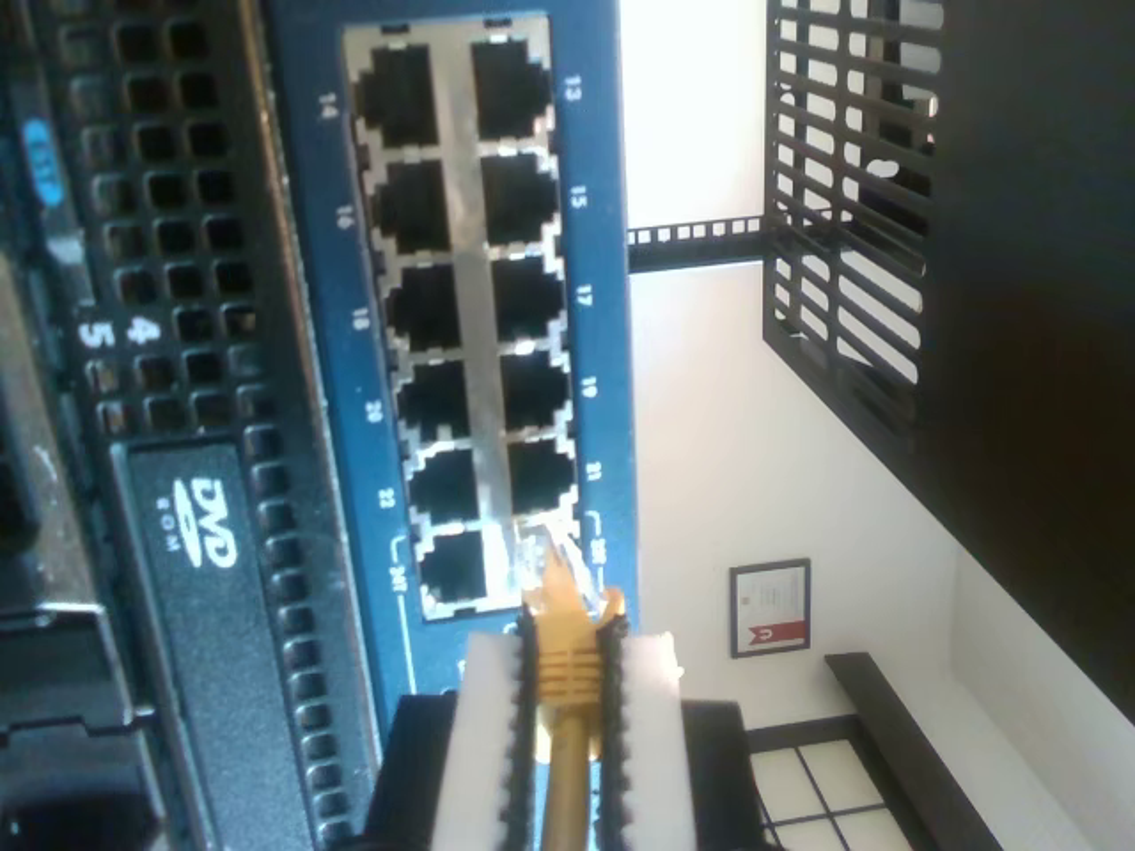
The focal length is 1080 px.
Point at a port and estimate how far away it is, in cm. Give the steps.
Pixel: (515, 93)
Edge pixels: (508, 41), (517, 138)
Size in the image = sqrt((517 - 508)**2 + (138 - 41)**2) = 97 px
True size ~ 1.2 cm
Depth = focal length * true size / size in the image = 1080 * 1.2 / 97 = 13.4 cm
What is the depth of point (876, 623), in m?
5.02
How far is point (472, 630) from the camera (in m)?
0.17
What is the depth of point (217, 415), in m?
0.14
